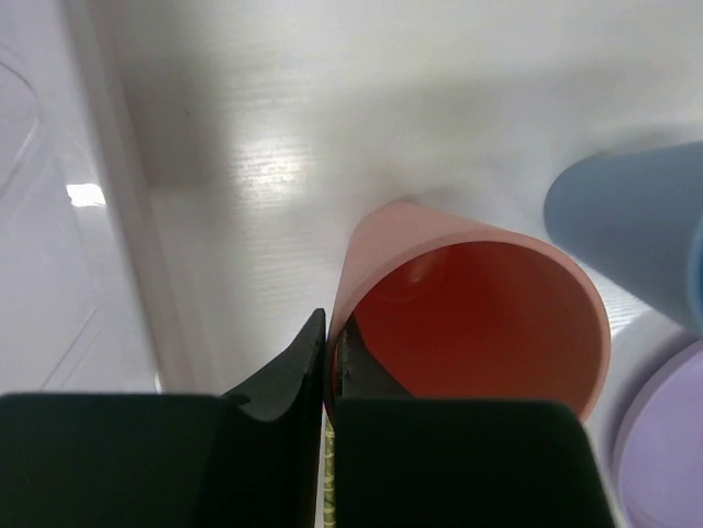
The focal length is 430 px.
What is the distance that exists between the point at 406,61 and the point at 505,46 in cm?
5.6

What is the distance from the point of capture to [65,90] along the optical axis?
13.1 centimetres

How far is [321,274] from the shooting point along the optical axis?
0.871ft

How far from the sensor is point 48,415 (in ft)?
0.11

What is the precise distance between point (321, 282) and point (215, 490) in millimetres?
233

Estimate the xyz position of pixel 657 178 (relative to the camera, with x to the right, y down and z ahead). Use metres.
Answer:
(0.123, -0.036, 0.172)

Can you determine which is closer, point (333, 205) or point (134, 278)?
point (134, 278)

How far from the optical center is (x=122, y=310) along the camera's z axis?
0.15m

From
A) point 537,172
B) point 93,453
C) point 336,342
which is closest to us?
point 93,453

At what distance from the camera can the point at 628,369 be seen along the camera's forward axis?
0.972 feet

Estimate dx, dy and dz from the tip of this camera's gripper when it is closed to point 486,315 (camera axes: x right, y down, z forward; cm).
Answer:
(6.6, 0.4, 4.2)

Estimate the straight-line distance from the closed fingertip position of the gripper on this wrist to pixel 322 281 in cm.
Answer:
11.8

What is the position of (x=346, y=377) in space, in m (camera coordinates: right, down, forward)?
(-0.001, 0.022, 0.087)

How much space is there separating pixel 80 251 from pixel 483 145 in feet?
0.80

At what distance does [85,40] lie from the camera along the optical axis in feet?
0.45

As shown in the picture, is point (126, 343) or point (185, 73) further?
point (185, 73)

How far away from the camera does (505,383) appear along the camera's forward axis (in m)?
0.16

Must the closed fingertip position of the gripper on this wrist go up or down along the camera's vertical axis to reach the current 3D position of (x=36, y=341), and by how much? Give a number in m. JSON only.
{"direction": "down", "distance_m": 0.028}

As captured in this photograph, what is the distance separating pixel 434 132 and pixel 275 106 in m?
0.09

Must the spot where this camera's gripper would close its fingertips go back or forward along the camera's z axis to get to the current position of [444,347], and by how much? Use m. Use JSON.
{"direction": "forward", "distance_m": 0.046}

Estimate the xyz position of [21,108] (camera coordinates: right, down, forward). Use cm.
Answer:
(-17.6, -8.5, 22.8)

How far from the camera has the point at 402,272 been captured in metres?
0.25

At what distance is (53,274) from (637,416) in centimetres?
38.0

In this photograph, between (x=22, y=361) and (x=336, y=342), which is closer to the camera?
(x=336, y=342)

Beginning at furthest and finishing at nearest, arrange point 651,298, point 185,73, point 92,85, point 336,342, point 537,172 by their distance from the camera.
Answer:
point 537,172
point 185,73
point 651,298
point 92,85
point 336,342

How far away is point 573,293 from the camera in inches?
5.29
